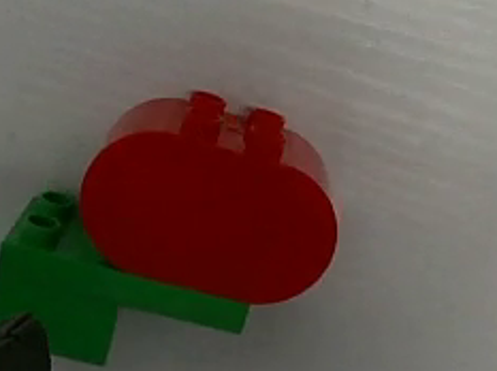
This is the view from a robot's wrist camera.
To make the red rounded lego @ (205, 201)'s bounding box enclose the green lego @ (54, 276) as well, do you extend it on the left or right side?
Left.
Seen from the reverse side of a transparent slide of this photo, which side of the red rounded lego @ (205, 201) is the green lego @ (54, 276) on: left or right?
Right.
